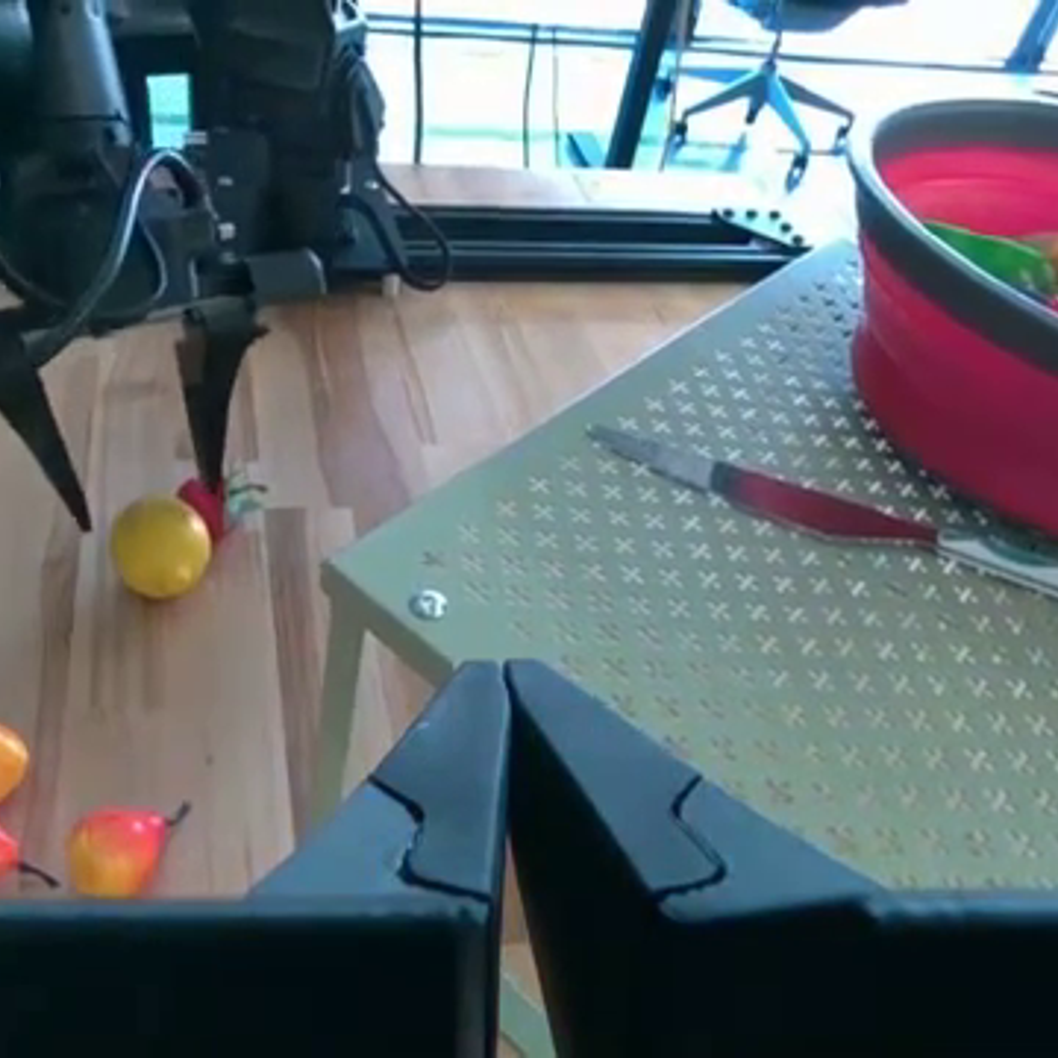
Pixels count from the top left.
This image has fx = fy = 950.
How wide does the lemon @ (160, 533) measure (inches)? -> Around 1.7 in.
